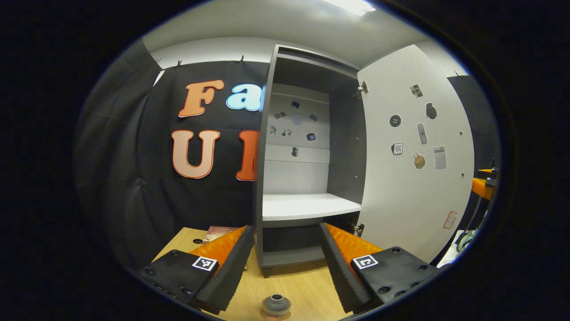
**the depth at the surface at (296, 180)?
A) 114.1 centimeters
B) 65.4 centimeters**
B

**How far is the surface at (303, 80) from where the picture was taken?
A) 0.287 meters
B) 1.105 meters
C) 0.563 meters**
C

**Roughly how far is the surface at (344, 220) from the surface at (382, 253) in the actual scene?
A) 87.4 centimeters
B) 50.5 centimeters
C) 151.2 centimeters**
B

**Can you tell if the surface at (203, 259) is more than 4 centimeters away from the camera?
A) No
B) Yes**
B

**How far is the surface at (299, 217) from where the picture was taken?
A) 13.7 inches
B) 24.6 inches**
A

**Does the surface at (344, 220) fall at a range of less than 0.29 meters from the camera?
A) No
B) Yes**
A

